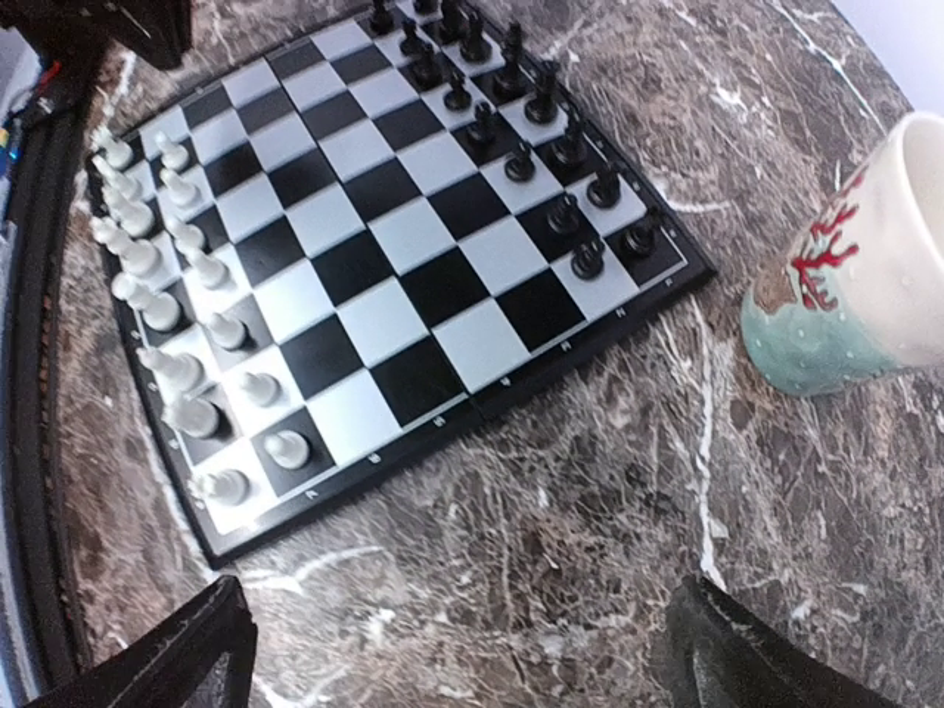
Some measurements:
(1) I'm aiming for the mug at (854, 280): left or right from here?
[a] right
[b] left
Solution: a
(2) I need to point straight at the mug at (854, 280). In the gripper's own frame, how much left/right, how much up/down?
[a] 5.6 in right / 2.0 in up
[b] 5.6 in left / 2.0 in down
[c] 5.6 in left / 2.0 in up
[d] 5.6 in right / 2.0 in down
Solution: a
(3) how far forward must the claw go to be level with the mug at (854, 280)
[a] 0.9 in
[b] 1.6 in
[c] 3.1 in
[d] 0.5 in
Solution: c
